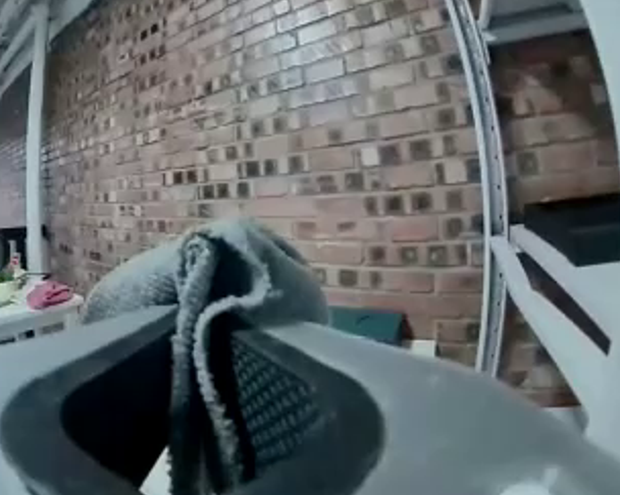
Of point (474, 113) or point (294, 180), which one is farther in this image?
point (294, 180)

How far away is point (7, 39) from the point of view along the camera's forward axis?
1.56 m

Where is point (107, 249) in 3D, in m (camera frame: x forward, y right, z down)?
(1.273, -0.938, 0.058)

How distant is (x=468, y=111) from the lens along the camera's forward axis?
26.24 inches

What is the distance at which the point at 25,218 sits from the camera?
1735 millimetres

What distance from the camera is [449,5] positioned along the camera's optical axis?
56.8 centimetres

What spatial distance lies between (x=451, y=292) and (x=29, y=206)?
204.1cm

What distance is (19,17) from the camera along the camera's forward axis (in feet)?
4.28

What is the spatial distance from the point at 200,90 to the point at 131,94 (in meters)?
0.43

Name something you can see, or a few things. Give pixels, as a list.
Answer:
- grey cloth (229, 271)

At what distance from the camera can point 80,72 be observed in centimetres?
120.6

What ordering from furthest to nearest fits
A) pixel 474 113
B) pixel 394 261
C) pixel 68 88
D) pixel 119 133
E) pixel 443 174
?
pixel 68 88
pixel 119 133
pixel 394 261
pixel 443 174
pixel 474 113

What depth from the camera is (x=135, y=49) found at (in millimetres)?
1002

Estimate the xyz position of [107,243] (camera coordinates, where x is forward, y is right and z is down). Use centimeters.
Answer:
(126.1, -93.3, 2.8)

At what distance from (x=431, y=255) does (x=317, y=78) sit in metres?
0.53

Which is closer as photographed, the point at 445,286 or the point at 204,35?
the point at 445,286

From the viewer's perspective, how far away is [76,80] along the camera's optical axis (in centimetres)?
123.0

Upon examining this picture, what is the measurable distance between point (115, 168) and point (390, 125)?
3.776 ft
